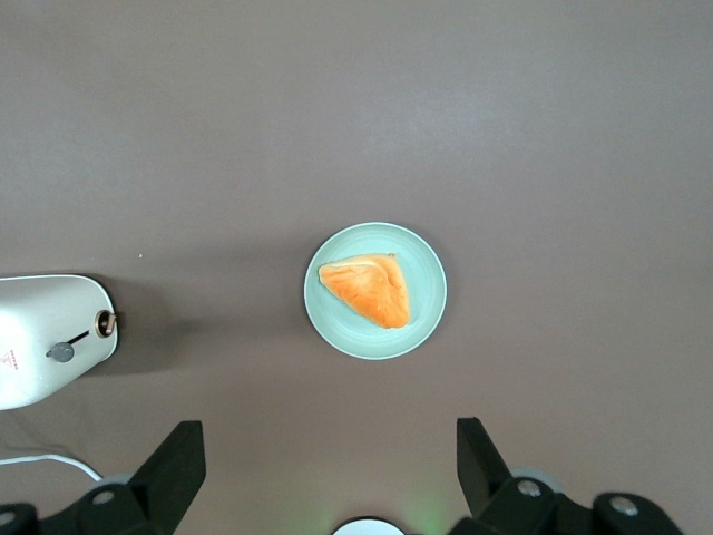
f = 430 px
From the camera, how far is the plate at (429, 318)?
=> approx. 62.0cm
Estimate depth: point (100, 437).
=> approx. 67.7cm
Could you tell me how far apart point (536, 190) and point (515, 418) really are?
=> approx. 35.1cm
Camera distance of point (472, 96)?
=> approx. 57.3cm
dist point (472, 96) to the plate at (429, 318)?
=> approx. 31.0cm
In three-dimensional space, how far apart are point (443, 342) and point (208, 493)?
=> approx. 45.5cm
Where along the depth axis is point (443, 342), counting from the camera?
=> approx. 64.2cm
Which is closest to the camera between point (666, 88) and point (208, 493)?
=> point (666, 88)
